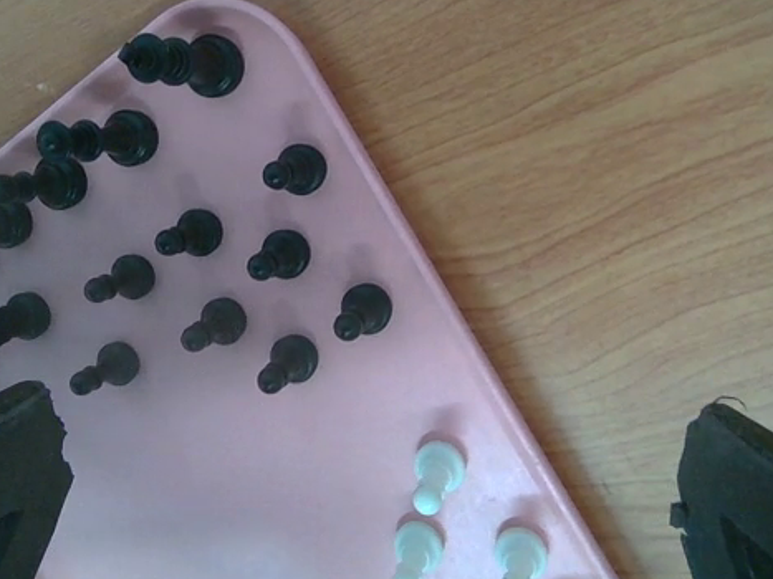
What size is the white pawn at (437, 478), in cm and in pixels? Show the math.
Actual size ≈ 2.2 cm
Endpoints: (432, 513), (444, 442)
Apparent size = √((444 - 432)² + (513 - 442)²) = 72 px
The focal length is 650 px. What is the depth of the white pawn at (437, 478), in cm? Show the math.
Depth = focal length × actual size / apparent size = 650 × 2.2 / 72 = 19.9 cm
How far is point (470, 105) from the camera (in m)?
0.19
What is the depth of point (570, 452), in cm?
19.3
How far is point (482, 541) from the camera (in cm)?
20.2
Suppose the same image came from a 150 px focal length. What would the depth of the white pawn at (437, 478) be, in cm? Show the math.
Depth = focal length × actual size / apparent size = 150 × 2.2 / 72 = 4.6 cm
